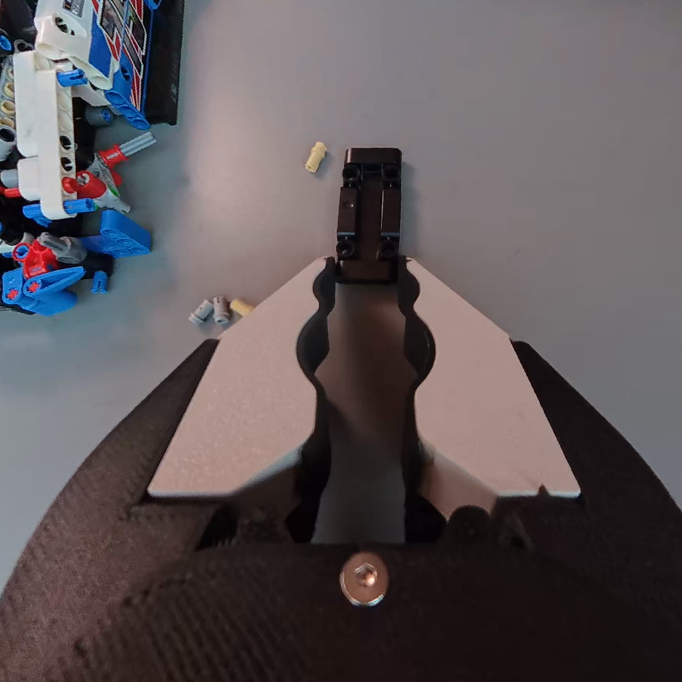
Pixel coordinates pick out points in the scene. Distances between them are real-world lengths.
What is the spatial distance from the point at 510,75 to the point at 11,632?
21.3 centimetres

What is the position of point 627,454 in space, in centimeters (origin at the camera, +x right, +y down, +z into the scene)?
(4.9, 1.9, 6.9)

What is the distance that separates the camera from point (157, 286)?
0.171m

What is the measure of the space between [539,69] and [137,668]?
8.45 inches

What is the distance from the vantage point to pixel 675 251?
13.5 centimetres

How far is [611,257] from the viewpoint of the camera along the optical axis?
13.9 centimetres

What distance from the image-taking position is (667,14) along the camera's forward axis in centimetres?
15.0

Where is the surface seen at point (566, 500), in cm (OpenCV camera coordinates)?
(3.6, 2.4, 6.4)

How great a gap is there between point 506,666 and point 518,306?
117 millimetres

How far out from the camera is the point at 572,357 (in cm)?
13.6

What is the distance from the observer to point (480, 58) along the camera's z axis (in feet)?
0.534

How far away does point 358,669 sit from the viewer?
0.154ft

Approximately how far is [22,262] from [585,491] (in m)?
0.187

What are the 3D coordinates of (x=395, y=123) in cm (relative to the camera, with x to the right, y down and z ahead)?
(2.4, -9.6, 16.5)

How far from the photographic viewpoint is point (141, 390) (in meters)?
0.163

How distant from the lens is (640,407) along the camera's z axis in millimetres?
129
